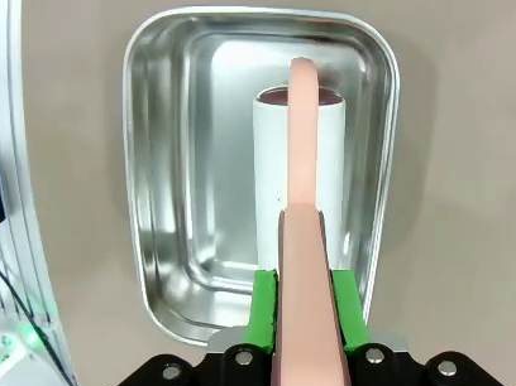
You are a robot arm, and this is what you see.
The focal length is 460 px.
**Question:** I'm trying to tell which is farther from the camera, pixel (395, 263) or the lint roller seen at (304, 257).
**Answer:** Pixel (395, 263)

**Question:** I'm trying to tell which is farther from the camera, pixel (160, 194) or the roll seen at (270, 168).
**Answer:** Pixel (160, 194)

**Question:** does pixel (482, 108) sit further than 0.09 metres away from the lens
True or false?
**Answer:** True

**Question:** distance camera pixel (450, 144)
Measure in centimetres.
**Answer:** 24.2 centimetres

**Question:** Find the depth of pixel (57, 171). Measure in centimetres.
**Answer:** 30.7 centimetres

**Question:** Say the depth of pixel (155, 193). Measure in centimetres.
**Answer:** 25.5 centimetres

